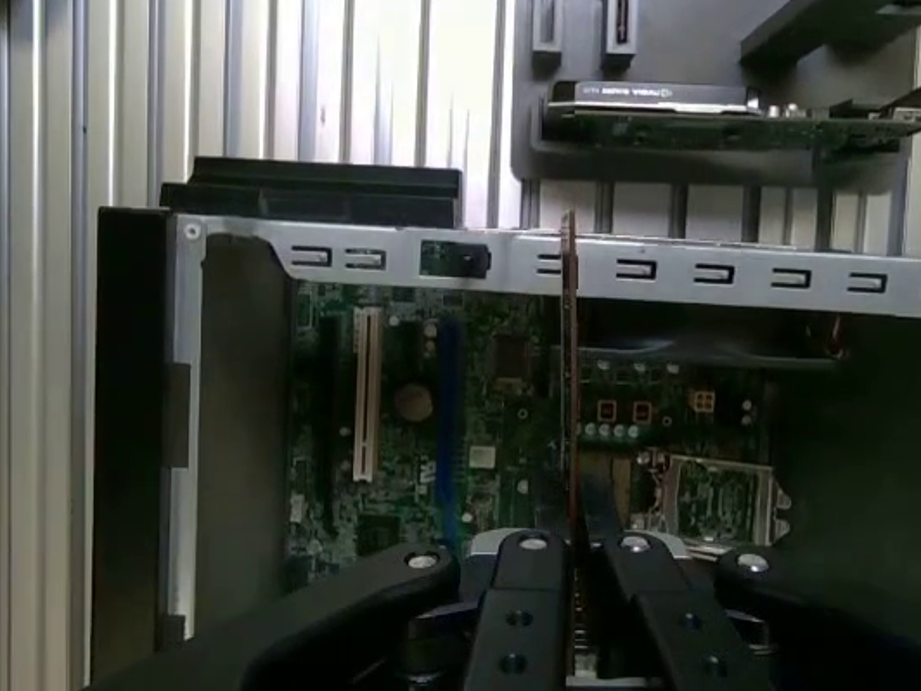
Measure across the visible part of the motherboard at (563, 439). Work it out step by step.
Real size ≈ 24.9 cm
Edges: (288, 435), (767, 443)
Size in the image = √((767 − 288)² + (443 − 435)²) = 479 px
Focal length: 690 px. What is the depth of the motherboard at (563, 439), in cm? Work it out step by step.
Depth = focal length × real size / size in the image = 690 × 24.9 / 479 = 35.9 cm
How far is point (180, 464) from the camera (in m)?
0.20
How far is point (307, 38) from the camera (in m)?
0.35
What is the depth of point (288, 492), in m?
0.35
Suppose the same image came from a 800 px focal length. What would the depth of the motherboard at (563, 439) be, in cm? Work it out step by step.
Depth = focal length × real size / size in the image = 800 × 24.9 / 479 = 41.6 cm
